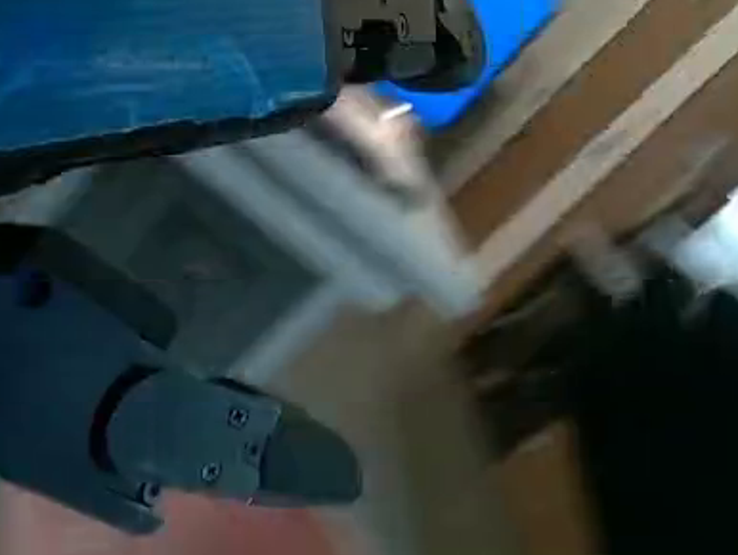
From where this photo was taken, how far away is the point at 260,337 in metres? 1.47 m
What is the depth value of the point at 480,134 in metres? 5.04 m
What's the camera's distance to the point at 542,475 in metres? 2.79 m
Estimate the real-world distance between the point at 165,255 and the point at 542,475. Measure in metres. 1.87 m
So how far away from us is the point at 517,316 in this picture in metres? 3.38 m
Taking depth into account, what's the distance between the point at 480,134 and the point at 260,337 in metres? 3.85 m
How far is the point at 517,316 away from the point at 389,469 in metres? 1.28 m
Depth reading at the point at 165,255 in metres? 1.39 m
